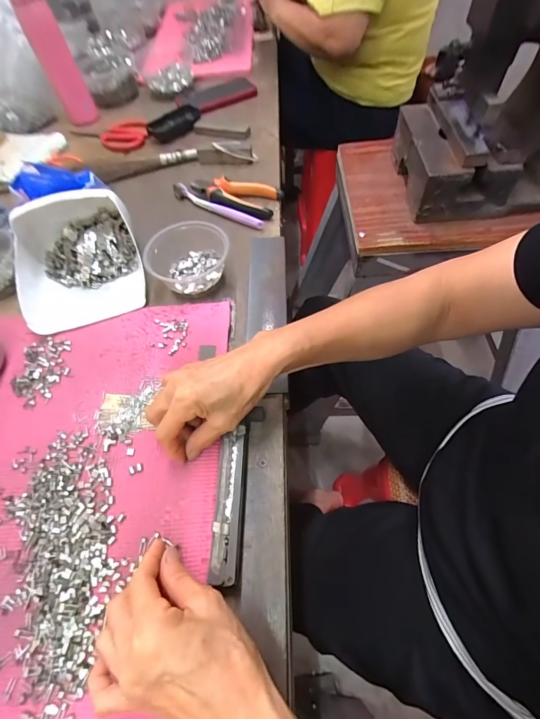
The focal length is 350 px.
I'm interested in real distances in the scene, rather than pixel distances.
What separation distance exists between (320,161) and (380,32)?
37.5 centimetres

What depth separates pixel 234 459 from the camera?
12.55 inches

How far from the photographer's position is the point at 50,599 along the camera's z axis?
0.282 m

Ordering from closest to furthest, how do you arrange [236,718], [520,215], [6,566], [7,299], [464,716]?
[236,718] < [6,566] < [464,716] < [7,299] < [520,215]

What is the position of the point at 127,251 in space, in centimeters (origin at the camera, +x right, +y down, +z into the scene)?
(-19.8, -15.1, 48.1)

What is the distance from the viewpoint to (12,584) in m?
0.295

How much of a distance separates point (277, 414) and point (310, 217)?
1197mm

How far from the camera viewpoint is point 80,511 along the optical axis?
0.318m

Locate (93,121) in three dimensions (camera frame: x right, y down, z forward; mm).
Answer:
(-377, -509, 737)

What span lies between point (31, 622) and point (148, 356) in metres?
0.255

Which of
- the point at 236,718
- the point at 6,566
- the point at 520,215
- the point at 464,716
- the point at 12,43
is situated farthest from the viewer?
the point at 12,43

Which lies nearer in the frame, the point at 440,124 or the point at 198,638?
the point at 198,638

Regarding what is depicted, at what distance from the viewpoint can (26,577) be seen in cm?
29.6

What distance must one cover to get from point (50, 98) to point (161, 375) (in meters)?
0.728

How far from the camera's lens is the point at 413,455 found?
21.86 inches

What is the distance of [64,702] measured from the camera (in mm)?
253

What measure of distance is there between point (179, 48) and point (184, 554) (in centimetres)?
103.1

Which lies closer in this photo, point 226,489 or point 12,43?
point 226,489

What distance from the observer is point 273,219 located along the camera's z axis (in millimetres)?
533

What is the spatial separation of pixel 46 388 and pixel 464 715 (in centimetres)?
57.4

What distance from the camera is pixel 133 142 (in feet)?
2.260

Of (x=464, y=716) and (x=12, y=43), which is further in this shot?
(x=12, y=43)

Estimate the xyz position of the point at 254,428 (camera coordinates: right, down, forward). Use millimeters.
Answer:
(-16, 73, 363)
